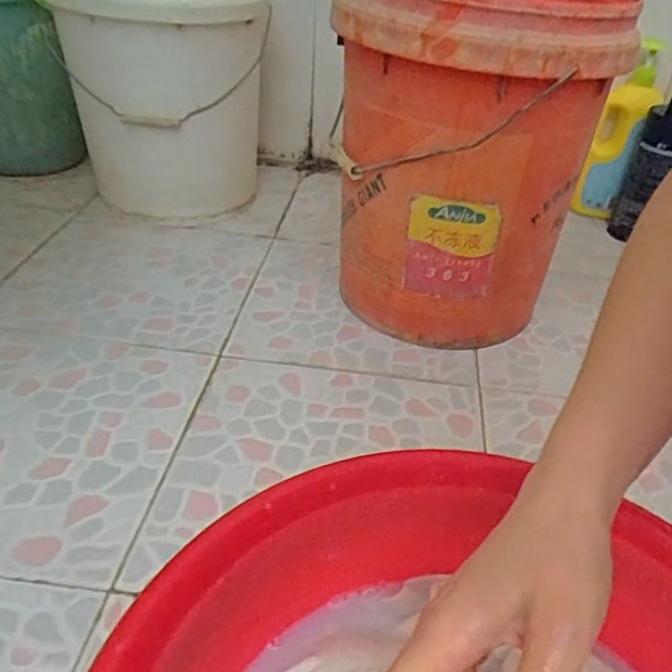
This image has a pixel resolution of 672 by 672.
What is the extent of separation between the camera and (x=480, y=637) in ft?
0.736

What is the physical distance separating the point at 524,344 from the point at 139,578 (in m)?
0.513

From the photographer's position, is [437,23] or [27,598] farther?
[437,23]

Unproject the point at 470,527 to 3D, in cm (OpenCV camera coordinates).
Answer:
(9.2, 13.1, 40.8)

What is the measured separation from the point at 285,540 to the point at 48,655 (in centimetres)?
19.4

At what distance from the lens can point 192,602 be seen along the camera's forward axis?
325 millimetres

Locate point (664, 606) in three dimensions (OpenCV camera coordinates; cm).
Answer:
(20.5, 16.8, 36.0)

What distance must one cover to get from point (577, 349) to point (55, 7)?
28.38 inches

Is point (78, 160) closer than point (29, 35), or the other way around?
point (29, 35)

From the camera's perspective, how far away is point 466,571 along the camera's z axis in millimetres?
245

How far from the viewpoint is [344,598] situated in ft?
1.374

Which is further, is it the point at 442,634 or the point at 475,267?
the point at 475,267

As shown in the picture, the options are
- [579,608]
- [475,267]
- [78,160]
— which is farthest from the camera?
[78,160]

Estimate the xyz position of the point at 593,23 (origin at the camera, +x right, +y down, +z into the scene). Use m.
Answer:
(0.226, -0.273, 0.540)

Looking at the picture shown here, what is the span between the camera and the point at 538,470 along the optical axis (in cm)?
26.9

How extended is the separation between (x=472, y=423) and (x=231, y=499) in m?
0.258

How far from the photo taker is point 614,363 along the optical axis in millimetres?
287

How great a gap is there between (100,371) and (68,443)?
10.5 cm

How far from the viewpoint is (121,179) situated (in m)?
0.881

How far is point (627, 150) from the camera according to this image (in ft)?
3.379

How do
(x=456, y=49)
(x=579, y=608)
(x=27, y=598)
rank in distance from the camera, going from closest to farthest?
(x=579, y=608) → (x=27, y=598) → (x=456, y=49)

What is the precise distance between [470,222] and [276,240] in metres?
0.369

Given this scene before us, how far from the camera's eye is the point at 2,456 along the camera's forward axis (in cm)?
55.9
